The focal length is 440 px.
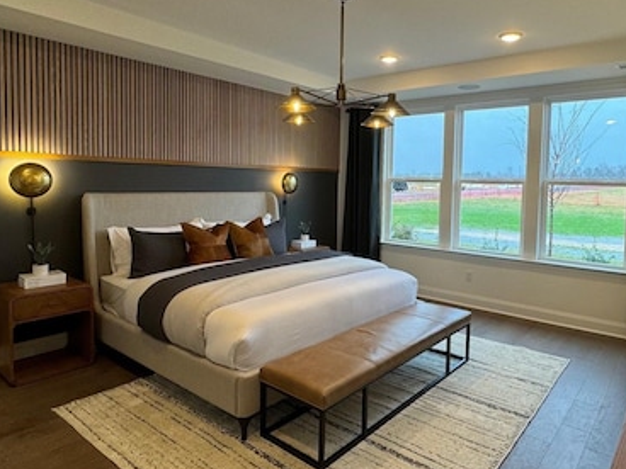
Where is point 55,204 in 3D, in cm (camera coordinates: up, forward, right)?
(26, 380, -202)

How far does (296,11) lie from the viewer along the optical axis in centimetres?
312

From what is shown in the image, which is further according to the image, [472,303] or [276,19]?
[472,303]

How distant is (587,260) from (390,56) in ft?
9.40

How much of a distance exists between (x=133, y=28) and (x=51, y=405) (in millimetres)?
2691

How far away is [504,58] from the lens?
390 centimetres

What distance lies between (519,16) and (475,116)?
210 cm

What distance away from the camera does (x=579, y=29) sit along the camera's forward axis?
10.1ft

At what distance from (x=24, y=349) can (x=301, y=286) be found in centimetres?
224

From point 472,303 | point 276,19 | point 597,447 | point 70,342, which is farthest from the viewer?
point 472,303

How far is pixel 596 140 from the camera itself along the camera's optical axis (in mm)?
4088

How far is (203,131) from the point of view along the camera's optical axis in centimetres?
461

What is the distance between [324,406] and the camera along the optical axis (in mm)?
2225

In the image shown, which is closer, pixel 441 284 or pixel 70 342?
pixel 70 342

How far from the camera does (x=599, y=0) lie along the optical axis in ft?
8.45

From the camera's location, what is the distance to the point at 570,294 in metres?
4.27

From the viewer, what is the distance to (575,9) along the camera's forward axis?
8.95 ft

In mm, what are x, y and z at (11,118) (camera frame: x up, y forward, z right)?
(875, 3484, -2177)

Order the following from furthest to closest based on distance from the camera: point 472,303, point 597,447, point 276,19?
point 472,303, point 276,19, point 597,447

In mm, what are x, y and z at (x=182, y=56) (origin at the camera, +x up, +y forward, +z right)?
(1540, 3859, -1083)

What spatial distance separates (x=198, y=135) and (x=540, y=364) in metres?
3.77

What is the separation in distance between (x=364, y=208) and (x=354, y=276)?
2380 millimetres

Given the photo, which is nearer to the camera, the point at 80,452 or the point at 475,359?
the point at 80,452
